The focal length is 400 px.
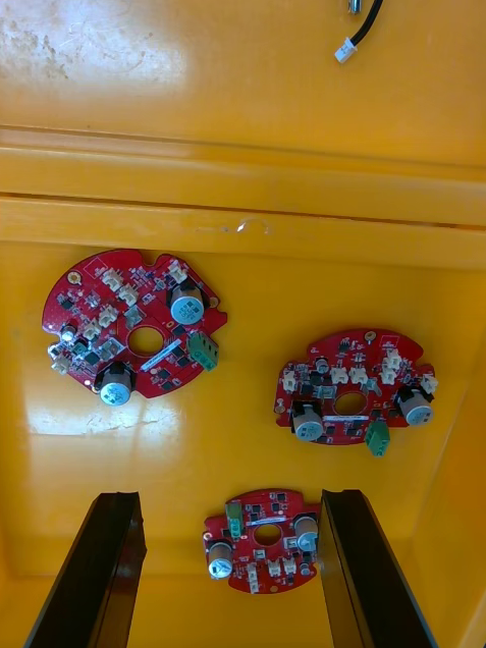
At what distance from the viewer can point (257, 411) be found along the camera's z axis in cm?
24.9

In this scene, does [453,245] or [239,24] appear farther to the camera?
[239,24]

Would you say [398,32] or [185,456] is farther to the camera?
[185,456]

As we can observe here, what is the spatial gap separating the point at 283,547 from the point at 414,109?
286 mm

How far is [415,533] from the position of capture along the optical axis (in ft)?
0.996

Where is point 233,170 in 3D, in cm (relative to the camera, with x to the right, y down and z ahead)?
(-0.3, -5.0, 13.0)

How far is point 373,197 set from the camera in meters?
0.137

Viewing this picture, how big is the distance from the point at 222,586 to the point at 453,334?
248 millimetres

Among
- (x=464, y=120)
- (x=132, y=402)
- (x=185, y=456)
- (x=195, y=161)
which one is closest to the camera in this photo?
(x=195, y=161)

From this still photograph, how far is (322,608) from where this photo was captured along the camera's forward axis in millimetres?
299

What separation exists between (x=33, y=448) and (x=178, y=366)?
0.369ft

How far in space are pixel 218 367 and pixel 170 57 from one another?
0.156 m

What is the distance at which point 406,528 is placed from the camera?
11.94 inches

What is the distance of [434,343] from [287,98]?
15.8 cm

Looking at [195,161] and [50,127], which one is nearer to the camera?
[195,161]

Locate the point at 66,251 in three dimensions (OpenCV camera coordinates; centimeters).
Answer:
(-8.8, -3.6, 19.6)

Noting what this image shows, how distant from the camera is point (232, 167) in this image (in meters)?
0.130

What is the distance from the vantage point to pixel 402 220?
14.2 centimetres

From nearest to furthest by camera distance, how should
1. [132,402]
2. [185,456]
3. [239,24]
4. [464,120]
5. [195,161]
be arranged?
1. [195,161]
2. [239,24]
3. [464,120]
4. [132,402]
5. [185,456]

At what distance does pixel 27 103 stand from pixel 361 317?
19.6 centimetres

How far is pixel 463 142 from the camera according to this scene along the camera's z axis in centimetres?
19.3

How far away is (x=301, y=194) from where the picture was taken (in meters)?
0.135

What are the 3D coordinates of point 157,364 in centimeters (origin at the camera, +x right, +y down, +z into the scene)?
(-4.8, 2.3, 22.5)
